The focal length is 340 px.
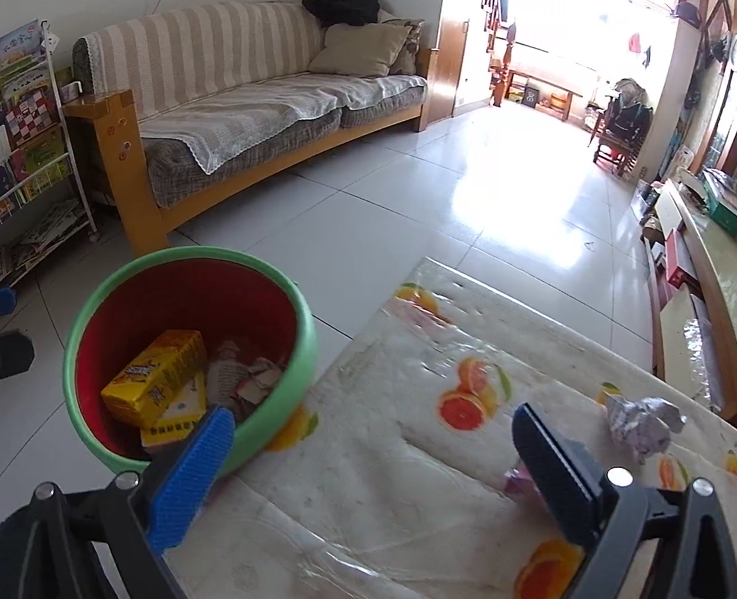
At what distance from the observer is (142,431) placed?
259mm

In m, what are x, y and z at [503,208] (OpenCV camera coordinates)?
(0.609, -0.416, 1.433)

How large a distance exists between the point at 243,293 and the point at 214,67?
1.454 meters

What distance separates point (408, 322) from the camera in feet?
1.067

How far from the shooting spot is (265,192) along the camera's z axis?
1.336 metres

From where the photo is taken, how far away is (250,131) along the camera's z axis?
3.138 feet

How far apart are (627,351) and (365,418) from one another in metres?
1.083

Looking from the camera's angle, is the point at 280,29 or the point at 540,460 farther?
the point at 280,29

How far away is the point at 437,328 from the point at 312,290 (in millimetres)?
683

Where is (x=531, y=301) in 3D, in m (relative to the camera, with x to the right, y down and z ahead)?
(0.524, 0.004, 1.018)

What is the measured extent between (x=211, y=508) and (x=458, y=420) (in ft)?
0.658

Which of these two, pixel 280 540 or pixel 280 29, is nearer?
pixel 280 540

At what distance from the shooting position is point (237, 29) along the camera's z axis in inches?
45.17

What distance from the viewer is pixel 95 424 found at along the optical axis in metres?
0.213

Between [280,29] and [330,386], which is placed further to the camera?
[280,29]

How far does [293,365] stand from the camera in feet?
0.775

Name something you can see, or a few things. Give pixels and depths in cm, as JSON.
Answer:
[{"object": "desk", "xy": [376, 494], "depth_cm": 21.2}, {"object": "crumpled silver wad", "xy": [644, 424], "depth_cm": 20.2}, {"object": "striped sofa", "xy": [265, 99], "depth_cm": 110.1}]

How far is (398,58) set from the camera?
1642 mm
